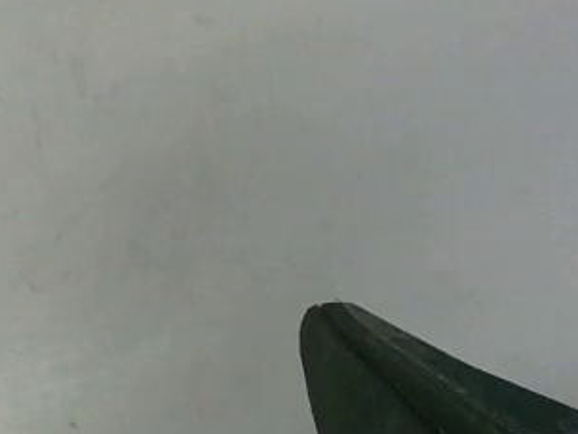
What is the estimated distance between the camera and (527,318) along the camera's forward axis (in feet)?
1.070

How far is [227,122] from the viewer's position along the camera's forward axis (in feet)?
1.084

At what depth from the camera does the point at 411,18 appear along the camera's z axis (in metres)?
0.356

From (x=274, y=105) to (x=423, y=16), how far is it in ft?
0.239

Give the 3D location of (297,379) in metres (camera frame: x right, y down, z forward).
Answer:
(0.002, 0.058, 0.305)

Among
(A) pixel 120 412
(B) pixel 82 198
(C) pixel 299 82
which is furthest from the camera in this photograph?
(C) pixel 299 82

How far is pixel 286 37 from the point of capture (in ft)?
1.134

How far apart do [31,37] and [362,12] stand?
0.136 m

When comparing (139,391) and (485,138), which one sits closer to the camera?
(139,391)

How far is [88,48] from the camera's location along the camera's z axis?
0.331 meters

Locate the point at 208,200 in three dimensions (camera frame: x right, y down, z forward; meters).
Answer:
(-0.032, -0.006, 0.320)

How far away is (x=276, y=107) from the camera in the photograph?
33.6 centimetres

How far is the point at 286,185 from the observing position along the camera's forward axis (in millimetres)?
327

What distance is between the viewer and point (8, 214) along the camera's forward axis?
0.305 m

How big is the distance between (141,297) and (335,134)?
100mm

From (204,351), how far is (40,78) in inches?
5.01

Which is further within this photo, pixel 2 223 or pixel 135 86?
pixel 135 86

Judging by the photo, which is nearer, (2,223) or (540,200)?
(2,223)

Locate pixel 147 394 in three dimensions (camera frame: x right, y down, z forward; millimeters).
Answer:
(-51, 64, 294)

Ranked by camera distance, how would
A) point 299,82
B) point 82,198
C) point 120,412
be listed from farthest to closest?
point 299,82 > point 82,198 > point 120,412

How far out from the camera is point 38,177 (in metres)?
0.311

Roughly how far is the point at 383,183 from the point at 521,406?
0.235 m
